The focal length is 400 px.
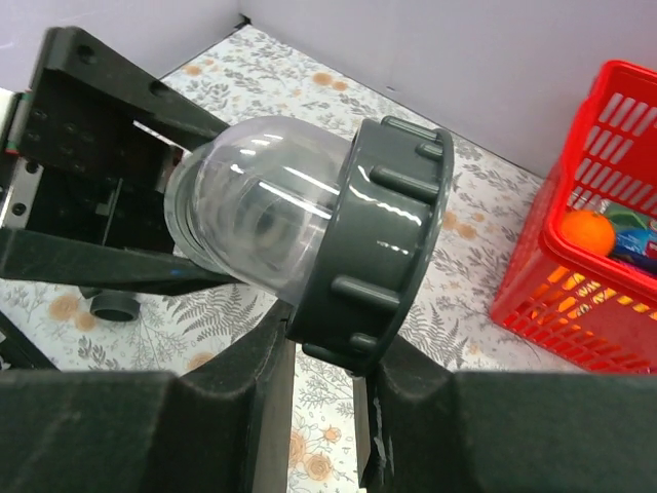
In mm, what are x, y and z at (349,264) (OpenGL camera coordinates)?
(4, -3, -81)

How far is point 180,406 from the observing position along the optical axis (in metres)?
0.042

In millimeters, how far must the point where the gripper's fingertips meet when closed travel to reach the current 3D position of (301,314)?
63

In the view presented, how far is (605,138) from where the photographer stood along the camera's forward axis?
564mm

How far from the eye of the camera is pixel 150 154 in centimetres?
23.4

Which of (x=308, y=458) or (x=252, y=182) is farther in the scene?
(x=308, y=458)

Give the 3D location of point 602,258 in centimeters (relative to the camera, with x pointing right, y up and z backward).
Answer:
(23.6, -0.6, -34.4)

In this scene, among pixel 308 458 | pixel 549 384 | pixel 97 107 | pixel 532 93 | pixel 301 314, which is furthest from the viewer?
pixel 532 93

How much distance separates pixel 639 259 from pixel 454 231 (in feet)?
0.834

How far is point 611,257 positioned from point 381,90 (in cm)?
50.7

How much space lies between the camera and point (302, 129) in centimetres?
10.9

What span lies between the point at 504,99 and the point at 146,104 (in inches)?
25.28

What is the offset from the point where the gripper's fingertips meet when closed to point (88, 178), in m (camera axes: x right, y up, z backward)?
(-0.119, 0.055, -0.050)

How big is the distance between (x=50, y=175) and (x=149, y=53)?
73.2cm

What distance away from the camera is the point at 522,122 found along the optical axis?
26.96 inches

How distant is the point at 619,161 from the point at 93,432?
2.330 ft

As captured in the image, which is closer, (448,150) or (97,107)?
(448,150)

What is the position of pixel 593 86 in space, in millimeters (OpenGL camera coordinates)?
(317, 197, -477)

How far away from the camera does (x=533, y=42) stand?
1.931 feet

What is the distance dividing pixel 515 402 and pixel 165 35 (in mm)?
947

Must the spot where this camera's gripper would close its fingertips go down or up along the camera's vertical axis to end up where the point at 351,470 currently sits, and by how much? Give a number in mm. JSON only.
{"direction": "down", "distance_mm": 239}

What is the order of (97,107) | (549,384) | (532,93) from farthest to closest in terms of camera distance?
(532,93), (97,107), (549,384)

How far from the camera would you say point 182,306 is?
55.9cm

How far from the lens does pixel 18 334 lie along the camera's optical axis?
0.526m

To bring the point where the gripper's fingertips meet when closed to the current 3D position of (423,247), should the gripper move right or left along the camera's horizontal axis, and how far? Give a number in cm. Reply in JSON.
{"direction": "right", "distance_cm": 2.0}

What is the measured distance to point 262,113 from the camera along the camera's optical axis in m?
0.753

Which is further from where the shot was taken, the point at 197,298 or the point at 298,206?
the point at 197,298
